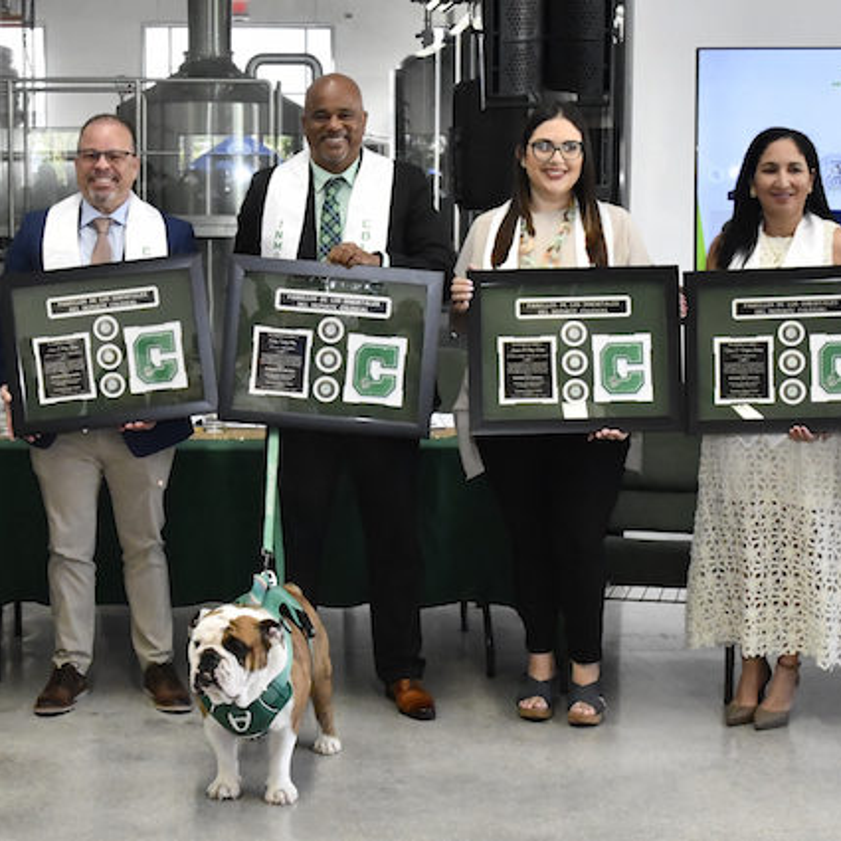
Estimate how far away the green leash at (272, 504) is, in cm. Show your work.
Edge pixels: (277, 429), (277, 577)
Physical size ~ 37.0 cm
Size in the image = 577 - 429 = 148 px
Focal length ~ 1370 px
Depth = focal length * physical size / size in the image = 1370 * 37.0 / 148 = 342.5 cm
